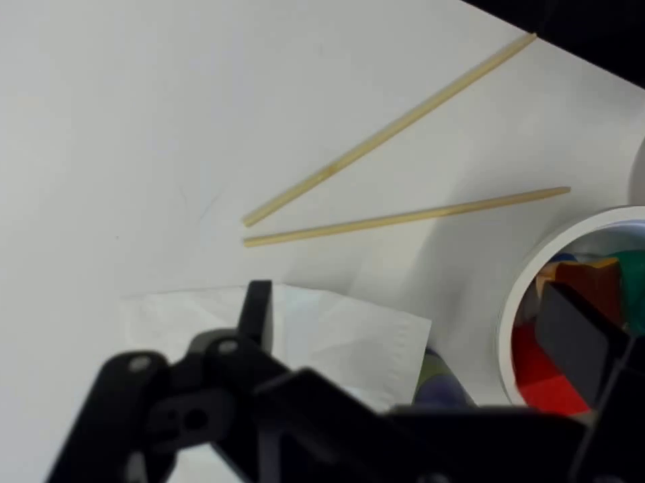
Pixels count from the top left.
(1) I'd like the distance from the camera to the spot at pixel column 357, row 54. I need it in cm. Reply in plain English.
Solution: The spot at pixel column 357, row 54 sits 31.7 cm from the camera.
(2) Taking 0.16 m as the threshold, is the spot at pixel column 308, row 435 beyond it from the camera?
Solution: no
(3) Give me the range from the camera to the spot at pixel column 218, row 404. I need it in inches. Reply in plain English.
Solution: From the lens, the spot at pixel column 218, row 404 is about 4.4 in away.
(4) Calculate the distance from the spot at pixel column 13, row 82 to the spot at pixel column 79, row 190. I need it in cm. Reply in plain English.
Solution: The segment joining the spot at pixel column 13, row 82 and the spot at pixel column 79, row 190 has a length of 7.7 cm.
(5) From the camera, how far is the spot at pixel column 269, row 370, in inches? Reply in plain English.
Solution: The spot at pixel column 269, row 370 has a depth from the camera of 4.2 in.
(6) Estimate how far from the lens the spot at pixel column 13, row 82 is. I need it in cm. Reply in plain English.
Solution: The depth of the spot at pixel column 13, row 82 is 30.6 cm.
